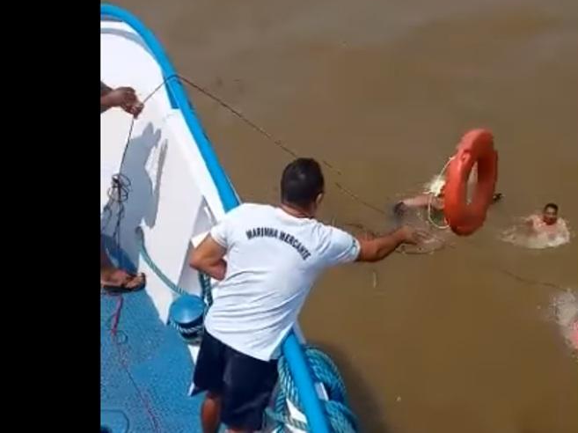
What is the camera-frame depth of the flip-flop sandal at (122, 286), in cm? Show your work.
Edge pixels: (103, 291), (145, 278)
Actual span across the view ≈ 21.9 cm
Span in pixels = sqrt((145 - 103)^2 + (291 - 278)^2) = 44 px
Focal length ≈ 910 px
Distance = focal length * actual span / span in pixels = 910 * 21.9 / 44 = 452.9 cm
